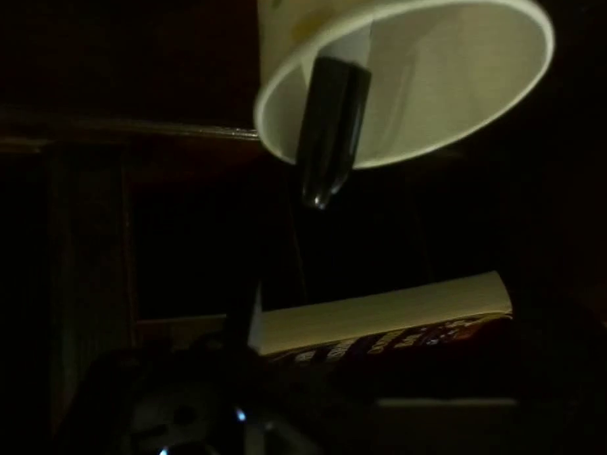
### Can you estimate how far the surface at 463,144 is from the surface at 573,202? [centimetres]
Roughly 10.8cm

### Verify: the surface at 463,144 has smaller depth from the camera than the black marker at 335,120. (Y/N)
N

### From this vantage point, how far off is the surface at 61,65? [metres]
Roughly 0.266m

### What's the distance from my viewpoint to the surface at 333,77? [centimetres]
Roughly 15.1cm

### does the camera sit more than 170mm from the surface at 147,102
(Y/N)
Y

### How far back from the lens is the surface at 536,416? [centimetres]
Roughly 9.3cm

